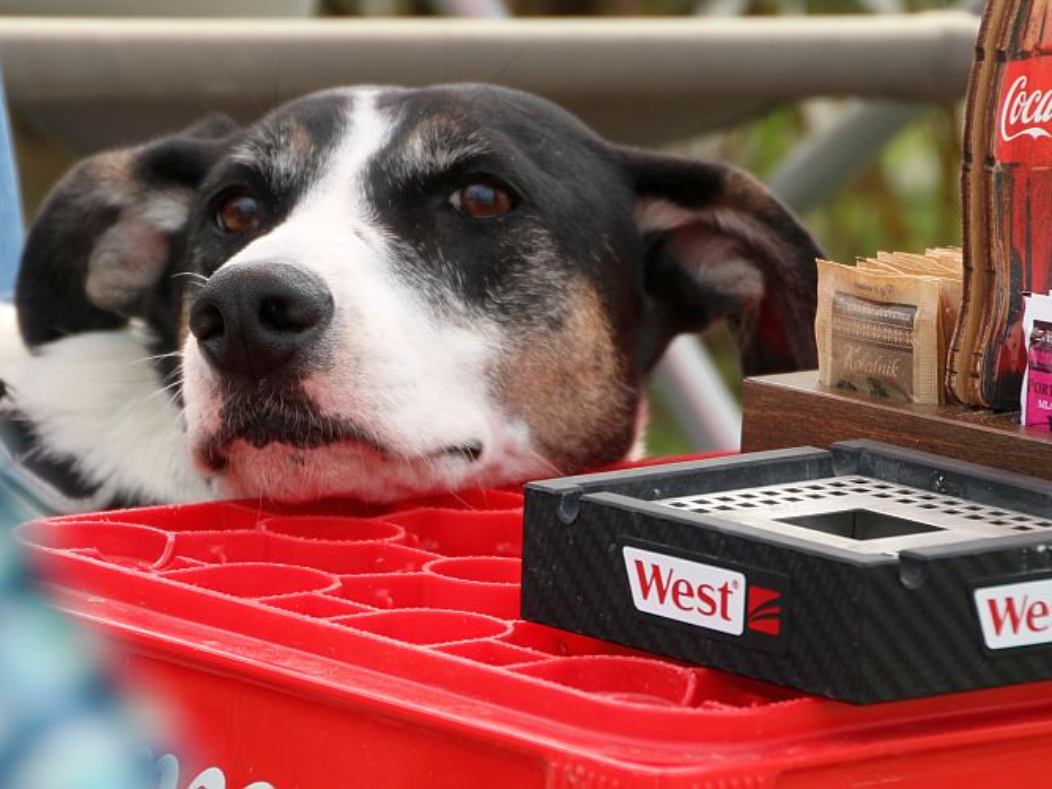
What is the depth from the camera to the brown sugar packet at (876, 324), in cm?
314.0
